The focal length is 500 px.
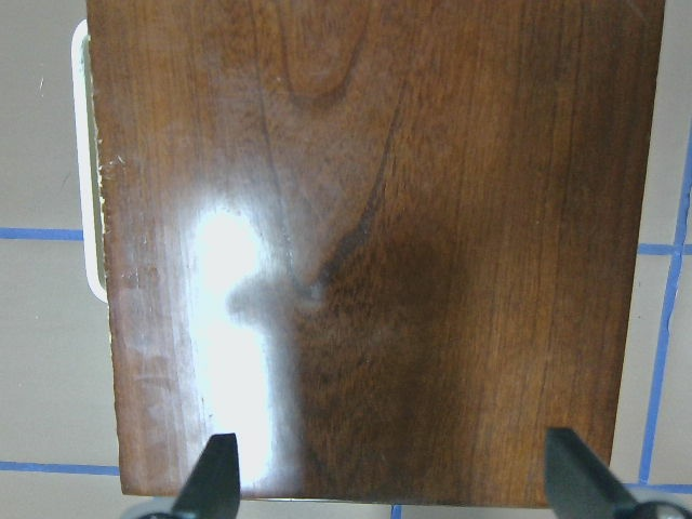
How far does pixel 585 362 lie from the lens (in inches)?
9.92

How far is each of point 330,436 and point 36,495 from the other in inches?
16.75

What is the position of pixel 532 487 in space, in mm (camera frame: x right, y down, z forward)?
(98, 121, 268)

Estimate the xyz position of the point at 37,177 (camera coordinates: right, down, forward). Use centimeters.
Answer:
(-28.1, -7.6, 45.2)

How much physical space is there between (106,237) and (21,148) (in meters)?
0.285

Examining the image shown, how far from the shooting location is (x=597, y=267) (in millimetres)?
242

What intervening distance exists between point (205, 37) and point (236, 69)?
0.019 metres

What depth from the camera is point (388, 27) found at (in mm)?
223

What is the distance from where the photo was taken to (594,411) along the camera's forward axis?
258 mm

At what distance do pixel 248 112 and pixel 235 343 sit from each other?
0.367 ft

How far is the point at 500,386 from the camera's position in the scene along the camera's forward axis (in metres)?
0.255

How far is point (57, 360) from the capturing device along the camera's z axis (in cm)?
48.3

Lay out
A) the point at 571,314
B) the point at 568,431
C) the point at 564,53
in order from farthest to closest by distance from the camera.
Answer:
the point at 571,314 → the point at 564,53 → the point at 568,431

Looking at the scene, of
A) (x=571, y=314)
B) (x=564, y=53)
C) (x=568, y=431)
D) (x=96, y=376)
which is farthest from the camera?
(x=96, y=376)

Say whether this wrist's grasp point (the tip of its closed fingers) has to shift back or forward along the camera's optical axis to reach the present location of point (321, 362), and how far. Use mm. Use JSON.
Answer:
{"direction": "forward", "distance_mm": 93}

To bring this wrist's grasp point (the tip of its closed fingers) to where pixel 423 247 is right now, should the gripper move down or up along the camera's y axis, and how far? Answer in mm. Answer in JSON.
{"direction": "up", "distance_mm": 64}

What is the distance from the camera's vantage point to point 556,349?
0.822 ft

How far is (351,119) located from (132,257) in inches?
4.92

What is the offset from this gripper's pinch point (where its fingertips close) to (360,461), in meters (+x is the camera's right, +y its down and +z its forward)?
(-0.006, 0.048, 0.105)

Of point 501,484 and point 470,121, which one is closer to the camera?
point 470,121

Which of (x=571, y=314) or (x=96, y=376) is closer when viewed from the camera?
(x=571, y=314)

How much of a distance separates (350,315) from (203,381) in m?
0.083

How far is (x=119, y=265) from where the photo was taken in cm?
24.5

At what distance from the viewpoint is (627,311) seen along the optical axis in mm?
246

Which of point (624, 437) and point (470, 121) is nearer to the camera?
point (470, 121)

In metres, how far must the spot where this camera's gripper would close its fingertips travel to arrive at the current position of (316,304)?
0.098

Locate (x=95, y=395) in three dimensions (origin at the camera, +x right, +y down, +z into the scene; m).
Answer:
(-0.247, 0.131, 0.489)
